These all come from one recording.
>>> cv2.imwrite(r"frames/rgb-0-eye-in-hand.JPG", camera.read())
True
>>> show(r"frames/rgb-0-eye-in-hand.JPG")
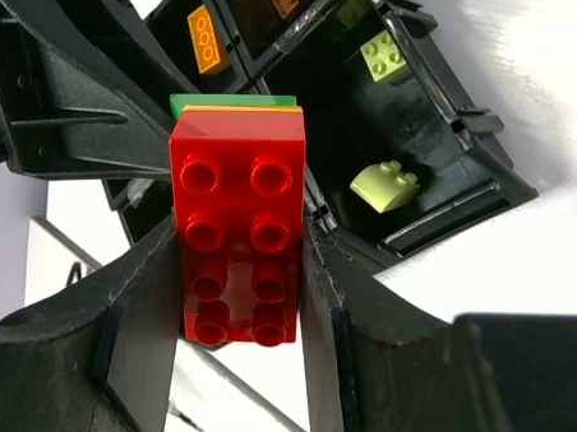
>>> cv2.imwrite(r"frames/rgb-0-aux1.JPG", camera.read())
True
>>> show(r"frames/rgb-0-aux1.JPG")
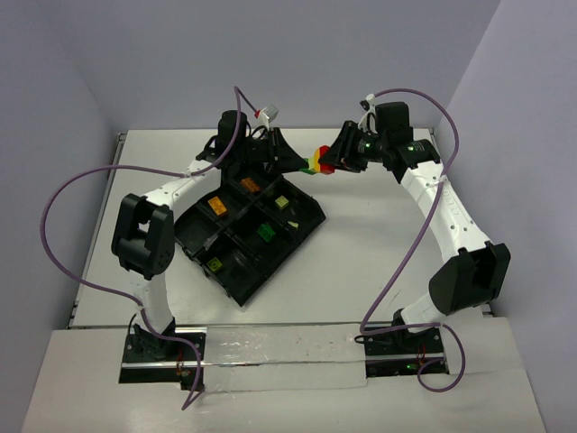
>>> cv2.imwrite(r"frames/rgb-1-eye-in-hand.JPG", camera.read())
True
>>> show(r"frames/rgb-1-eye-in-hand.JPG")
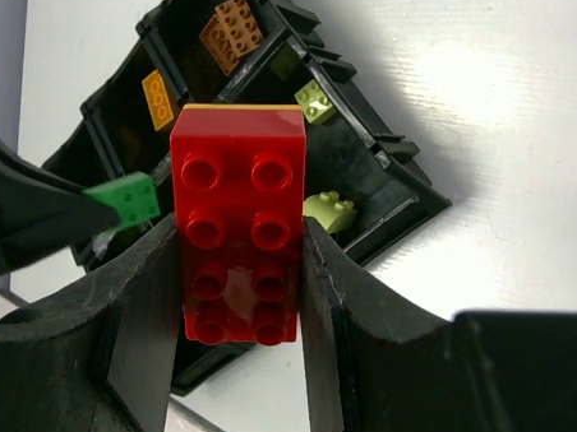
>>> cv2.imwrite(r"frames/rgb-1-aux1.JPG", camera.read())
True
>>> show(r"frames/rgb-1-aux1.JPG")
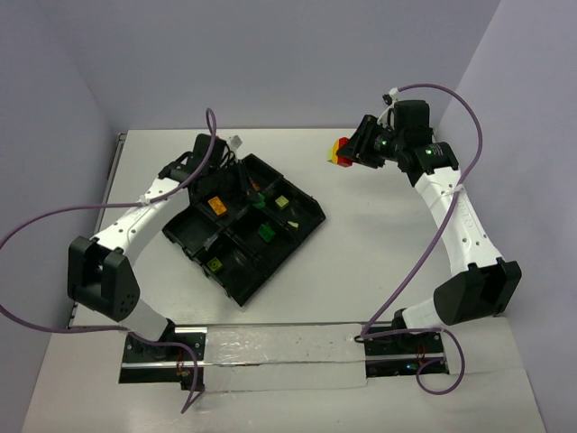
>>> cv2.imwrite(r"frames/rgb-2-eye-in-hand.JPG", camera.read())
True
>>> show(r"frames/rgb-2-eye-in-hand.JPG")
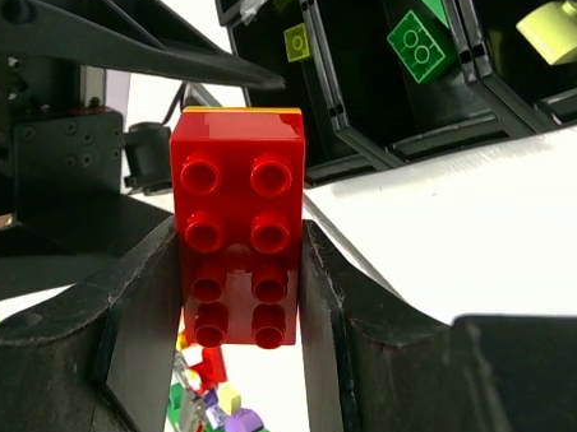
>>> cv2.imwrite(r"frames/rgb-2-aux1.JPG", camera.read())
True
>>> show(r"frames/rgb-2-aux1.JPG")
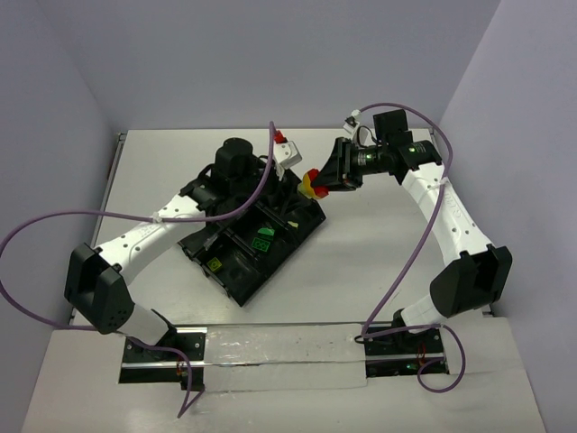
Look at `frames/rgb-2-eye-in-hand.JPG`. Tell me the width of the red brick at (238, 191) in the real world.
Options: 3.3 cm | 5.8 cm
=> 3.3 cm
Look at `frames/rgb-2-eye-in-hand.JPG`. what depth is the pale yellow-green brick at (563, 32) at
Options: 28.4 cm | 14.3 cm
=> 28.4 cm
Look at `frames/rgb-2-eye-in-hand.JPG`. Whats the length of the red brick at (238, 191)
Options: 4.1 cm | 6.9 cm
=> 6.9 cm
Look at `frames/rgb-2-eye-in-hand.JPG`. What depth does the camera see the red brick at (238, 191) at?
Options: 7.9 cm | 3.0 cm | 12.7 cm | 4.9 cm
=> 12.7 cm
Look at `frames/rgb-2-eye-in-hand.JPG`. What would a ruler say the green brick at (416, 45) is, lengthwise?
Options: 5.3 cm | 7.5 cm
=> 5.3 cm
